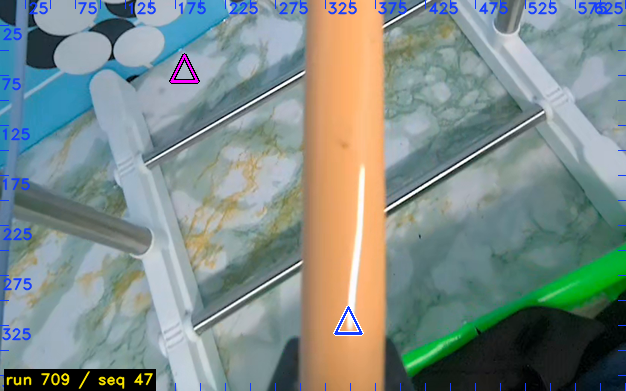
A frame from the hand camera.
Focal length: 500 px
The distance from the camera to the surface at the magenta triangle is 576 mm.
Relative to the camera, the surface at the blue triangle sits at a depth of 72 mm.
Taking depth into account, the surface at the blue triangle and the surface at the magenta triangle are 550 mm apart.
